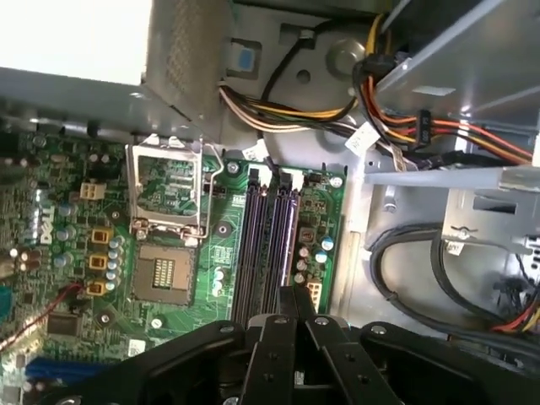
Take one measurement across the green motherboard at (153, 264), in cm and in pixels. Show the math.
Real size ≈ 22.6 cm
Endpoints: (13, 264), (334, 264)
Size in the image = 334 - 13 = 321 px
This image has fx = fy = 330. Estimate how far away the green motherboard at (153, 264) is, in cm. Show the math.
Distance from the camera = focal length · real size / size in the image = 330 · 22.6 / 321 = 23.2 cm
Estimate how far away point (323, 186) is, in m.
0.233
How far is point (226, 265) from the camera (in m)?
0.236
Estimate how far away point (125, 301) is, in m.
0.236
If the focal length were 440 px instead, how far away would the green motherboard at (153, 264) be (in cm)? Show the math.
Distance from the camera = focal length · real size / size in the image = 440 · 22.6 / 321 = 31.0 cm
